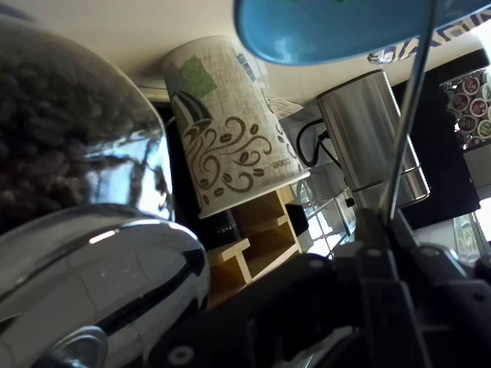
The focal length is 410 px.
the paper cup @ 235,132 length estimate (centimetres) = 11.3
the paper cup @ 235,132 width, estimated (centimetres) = 6.7
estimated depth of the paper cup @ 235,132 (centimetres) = 27.1
